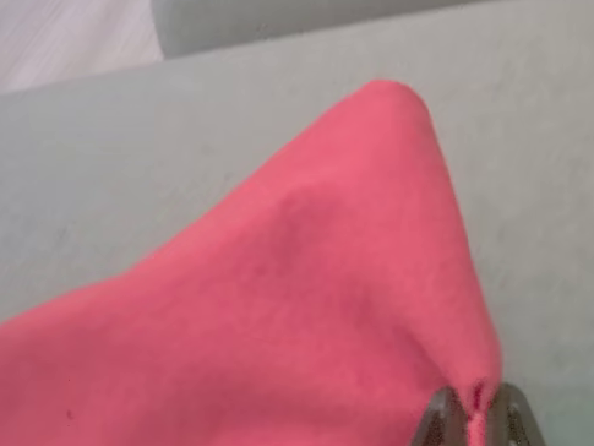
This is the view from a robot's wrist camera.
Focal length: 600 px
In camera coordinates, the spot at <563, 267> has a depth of 6.6 inches.
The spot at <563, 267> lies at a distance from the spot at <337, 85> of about 5.9 inches.
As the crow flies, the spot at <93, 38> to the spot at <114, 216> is 50.0 inches.
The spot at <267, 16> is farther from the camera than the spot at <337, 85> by 10.0 inches.
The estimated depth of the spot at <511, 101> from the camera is 9.2 inches.
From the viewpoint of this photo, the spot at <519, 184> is 7.8 inches away.
